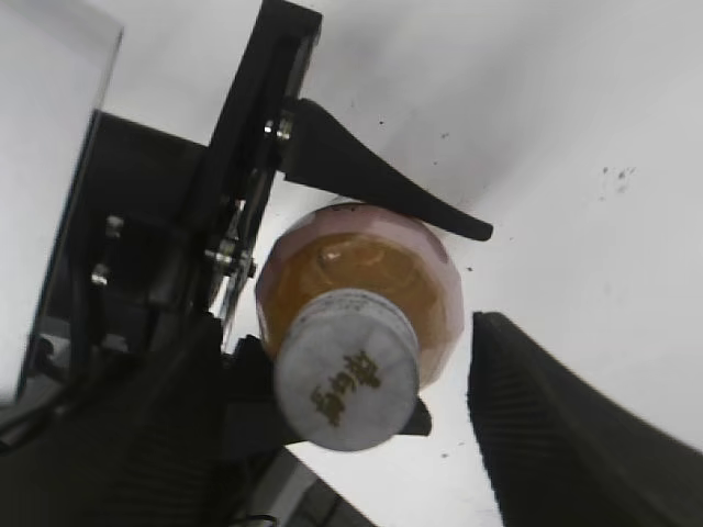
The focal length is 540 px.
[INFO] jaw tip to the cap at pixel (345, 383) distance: 0.019 m
